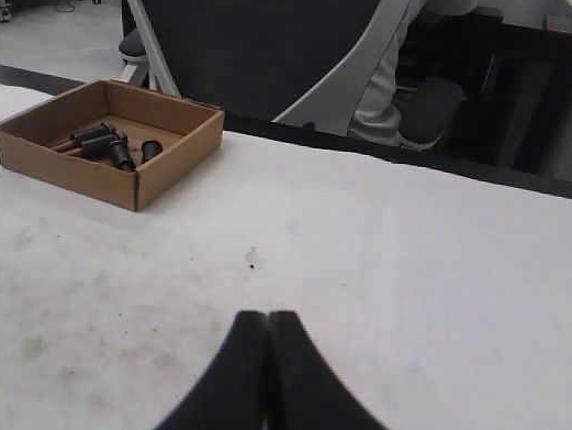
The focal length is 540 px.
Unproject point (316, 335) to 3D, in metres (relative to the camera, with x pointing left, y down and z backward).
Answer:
(-0.020, 0.080, -0.362)

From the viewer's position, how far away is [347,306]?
390mm

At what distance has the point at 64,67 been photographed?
2683 millimetres

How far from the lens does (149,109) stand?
0.581 meters

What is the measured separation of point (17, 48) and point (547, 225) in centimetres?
300.7

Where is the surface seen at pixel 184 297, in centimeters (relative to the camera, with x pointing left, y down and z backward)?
(7.1, 5.8, -37.7)

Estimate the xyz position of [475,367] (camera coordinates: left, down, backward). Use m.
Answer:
(-0.122, 0.098, -0.357)

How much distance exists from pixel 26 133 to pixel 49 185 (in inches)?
2.64

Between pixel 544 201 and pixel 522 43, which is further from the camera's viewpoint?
pixel 522 43

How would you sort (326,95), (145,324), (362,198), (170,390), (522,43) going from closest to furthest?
(170,390) → (145,324) → (362,198) → (326,95) → (522,43)

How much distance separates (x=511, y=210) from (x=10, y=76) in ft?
1.983

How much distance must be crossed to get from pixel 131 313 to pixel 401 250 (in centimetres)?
22.3

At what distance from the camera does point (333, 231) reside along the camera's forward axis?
46.4cm

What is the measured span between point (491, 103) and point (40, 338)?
79.60 inches

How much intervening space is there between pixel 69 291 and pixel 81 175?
0.409 feet

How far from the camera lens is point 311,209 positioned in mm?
490

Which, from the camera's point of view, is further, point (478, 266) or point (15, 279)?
point (478, 266)

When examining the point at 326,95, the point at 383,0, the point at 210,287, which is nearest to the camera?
the point at 210,287

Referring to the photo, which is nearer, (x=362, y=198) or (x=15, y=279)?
(x=15, y=279)

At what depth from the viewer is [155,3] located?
0.766 metres

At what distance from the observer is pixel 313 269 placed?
0.419 m

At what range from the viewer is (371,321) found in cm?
38.0

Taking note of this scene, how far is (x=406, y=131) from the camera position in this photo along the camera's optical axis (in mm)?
986
